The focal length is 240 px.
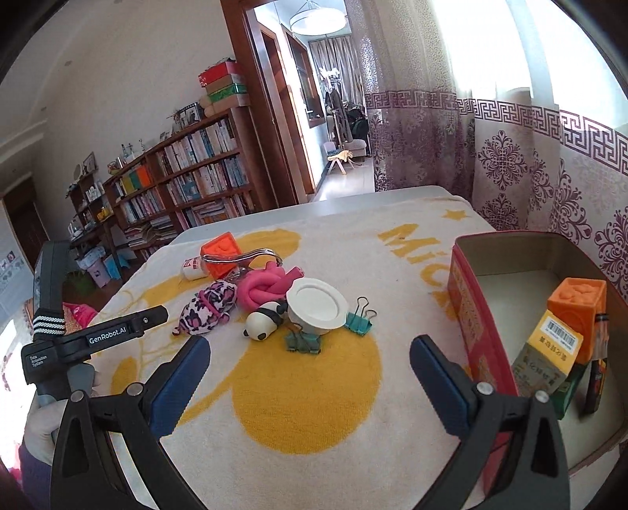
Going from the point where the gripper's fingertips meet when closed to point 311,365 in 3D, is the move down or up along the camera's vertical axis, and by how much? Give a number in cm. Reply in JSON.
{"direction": "down", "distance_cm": 5.2}

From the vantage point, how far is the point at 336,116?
3.316 metres

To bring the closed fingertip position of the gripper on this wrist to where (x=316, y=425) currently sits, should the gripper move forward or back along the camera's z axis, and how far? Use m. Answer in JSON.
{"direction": "forward", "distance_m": 0.025}

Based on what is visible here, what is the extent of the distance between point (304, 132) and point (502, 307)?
2.893m

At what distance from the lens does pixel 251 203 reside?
152.4 centimetres

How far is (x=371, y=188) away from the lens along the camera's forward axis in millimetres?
2648

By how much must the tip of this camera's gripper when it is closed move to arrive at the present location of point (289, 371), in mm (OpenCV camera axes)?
(-19, 58, 76)

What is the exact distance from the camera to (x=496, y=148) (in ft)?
1.207

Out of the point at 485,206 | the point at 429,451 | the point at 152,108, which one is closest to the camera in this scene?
the point at 429,451

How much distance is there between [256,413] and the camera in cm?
17.2

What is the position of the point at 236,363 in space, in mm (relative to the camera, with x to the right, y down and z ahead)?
(-75, 97, 225)

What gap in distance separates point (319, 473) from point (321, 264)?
0.268 meters

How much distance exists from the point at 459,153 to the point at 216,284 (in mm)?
643

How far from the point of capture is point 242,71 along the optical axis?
1.095 m

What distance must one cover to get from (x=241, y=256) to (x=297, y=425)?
0.239 m

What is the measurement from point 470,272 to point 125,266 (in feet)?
9.947

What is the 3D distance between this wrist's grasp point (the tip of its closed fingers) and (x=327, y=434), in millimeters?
89

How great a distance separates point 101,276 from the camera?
2.205 metres

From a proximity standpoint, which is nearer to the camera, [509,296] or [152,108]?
[509,296]

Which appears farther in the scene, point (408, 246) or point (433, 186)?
point (433, 186)

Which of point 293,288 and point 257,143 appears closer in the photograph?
point 293,288

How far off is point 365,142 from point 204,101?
10.153 ft

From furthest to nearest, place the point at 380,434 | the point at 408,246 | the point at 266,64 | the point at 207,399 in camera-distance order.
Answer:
1. the point at 266,64
2. the point at 408,246
3. the point at 207,399
4. the point at 380,434

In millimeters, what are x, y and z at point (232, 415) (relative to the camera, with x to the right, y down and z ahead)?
(-66, 128, 173)

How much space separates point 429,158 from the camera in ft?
1.682

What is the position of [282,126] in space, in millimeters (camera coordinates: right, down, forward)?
(-179, -963, 1431)

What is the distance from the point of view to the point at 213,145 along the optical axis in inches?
52.12
